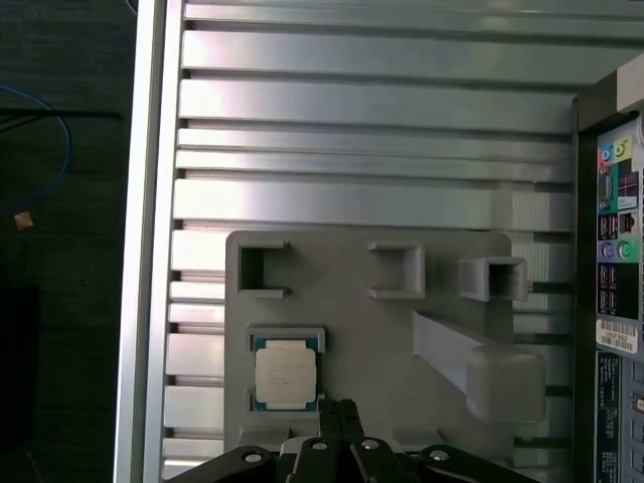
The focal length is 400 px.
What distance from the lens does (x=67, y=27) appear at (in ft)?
3.888

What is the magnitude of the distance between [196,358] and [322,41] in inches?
10.49

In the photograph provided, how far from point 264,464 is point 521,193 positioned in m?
0.288

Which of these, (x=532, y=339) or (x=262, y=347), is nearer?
(x=262, y=347)

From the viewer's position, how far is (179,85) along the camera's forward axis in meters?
0.313

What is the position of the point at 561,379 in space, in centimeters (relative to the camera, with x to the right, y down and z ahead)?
(18.6, 10.4, 30.5)

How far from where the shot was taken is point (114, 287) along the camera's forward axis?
1147 millimetres

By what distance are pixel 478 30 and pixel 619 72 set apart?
0.354 feet

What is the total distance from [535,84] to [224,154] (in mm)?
253

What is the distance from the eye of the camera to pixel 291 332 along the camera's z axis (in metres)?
0.287

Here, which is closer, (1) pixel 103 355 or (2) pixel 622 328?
(2) pixel 622 328

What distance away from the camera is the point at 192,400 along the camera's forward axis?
11.90 inches

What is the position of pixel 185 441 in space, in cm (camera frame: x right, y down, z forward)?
(-10.5, 14.9, 30.1)

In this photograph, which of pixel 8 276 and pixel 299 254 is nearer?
pixel 299 254

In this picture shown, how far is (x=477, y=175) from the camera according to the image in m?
0.311

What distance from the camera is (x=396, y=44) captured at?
1.029 ft

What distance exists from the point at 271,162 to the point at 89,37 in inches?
48.41

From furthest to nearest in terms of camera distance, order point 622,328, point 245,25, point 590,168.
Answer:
1. point 245,25
2. point 590,168
3. point 622,328

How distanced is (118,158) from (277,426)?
1110mm

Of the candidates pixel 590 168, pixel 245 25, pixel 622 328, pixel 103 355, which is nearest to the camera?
pixel 622 328

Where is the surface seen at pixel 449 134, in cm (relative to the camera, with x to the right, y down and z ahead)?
(10.0, -8.8, 31.3)

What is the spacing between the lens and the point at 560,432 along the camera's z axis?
0.999 feet

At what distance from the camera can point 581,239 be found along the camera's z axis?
293 mm
